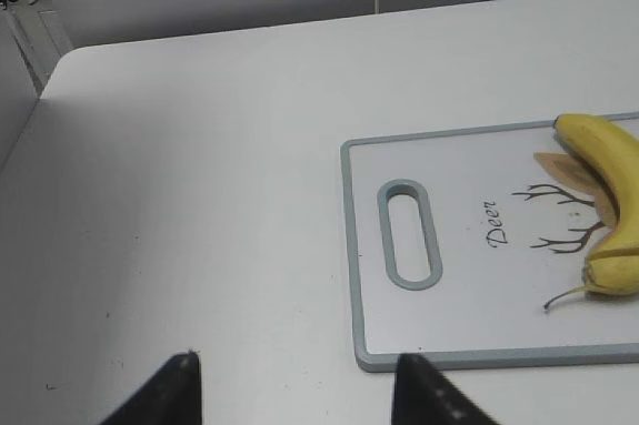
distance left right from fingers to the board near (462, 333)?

right: 113 millimeters

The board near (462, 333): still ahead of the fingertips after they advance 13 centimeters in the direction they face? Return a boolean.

true

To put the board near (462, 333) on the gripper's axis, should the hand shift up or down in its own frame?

down

